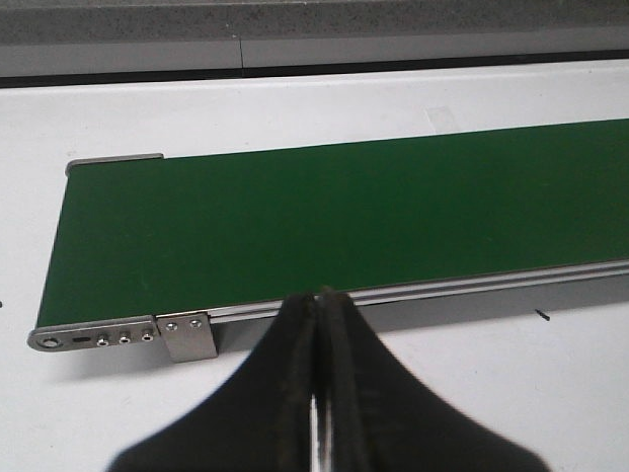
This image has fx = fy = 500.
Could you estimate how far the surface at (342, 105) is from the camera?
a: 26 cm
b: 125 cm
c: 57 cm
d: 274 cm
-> c
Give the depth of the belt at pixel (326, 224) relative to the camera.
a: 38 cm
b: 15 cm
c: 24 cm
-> a
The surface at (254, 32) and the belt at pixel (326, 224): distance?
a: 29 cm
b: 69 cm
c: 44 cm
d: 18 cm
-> a
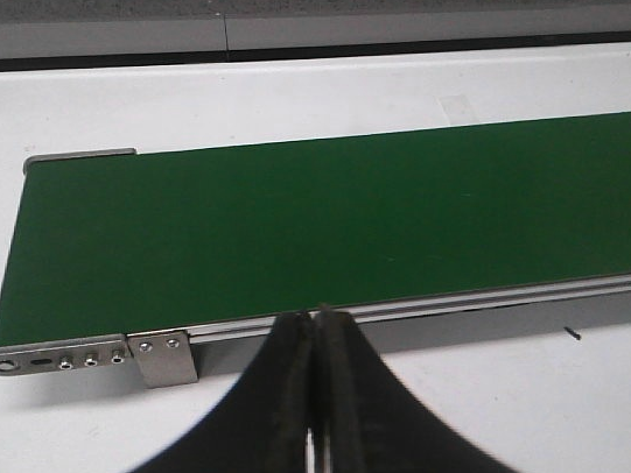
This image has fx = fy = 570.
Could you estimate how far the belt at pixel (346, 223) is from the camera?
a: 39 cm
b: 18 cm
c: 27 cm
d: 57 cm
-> a
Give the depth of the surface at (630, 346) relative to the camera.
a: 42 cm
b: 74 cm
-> a
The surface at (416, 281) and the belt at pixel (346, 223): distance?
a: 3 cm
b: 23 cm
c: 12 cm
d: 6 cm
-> d
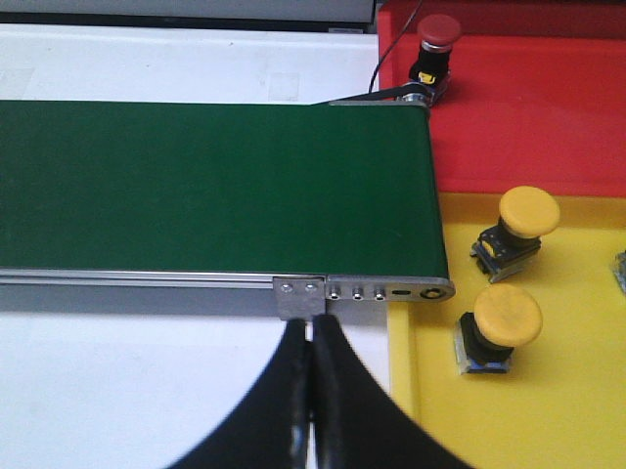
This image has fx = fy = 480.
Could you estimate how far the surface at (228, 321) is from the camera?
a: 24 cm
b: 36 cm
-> b
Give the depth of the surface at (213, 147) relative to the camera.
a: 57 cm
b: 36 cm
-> b
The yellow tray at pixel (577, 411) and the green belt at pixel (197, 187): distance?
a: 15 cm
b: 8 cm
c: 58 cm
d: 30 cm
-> d
